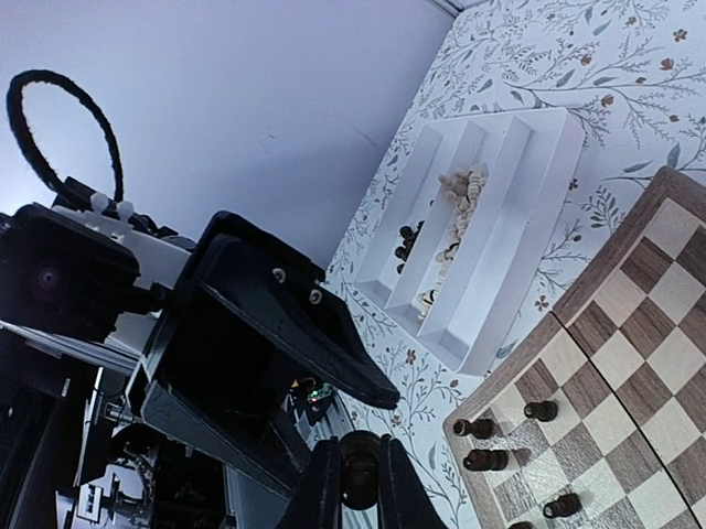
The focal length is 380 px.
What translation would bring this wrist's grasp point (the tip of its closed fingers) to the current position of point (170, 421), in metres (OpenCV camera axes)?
(-0.069, 0.007, 0.026)

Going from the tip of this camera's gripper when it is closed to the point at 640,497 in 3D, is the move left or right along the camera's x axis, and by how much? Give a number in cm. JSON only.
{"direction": "right", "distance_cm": 16.5}

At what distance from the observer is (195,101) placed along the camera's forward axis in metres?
0.612

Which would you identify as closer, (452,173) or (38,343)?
(452,173)

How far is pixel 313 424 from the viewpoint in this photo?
21.89 inches

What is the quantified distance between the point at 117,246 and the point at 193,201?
615mm

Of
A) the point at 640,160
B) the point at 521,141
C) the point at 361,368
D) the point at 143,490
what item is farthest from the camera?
the point at 143,490

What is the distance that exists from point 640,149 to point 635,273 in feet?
0.400

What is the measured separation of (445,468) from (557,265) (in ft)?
0.706

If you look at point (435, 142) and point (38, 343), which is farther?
point (38, 343)

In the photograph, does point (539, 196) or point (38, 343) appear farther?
point (38, 343)

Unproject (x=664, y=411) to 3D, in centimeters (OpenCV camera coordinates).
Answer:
(18.0, 8.7, 15.5)

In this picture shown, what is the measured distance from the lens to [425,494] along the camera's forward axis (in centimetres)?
6.4

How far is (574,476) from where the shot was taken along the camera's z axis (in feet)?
0.620

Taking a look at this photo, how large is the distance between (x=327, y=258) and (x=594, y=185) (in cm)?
58.9

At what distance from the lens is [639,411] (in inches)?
6.69

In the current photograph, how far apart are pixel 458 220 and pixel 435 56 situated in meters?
0.497

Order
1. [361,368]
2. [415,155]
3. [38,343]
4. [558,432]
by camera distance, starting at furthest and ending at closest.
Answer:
[38,343], [415,155], [558,432], [361,368]

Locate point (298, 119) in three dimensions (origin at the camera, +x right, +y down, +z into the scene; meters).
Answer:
(-0.109, -0.274, 0.686)

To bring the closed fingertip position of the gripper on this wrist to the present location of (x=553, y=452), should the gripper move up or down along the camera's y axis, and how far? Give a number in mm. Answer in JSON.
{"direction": "down", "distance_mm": 78}

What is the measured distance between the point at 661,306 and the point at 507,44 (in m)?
0.442

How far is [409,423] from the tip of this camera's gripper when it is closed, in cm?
32.2

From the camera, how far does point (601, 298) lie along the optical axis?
0.731 ft

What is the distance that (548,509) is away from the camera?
17.2 cm

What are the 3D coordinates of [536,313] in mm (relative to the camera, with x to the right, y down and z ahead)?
(157, 45, 298)

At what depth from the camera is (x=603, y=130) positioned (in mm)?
283

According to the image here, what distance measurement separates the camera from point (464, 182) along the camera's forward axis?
0.428 meters
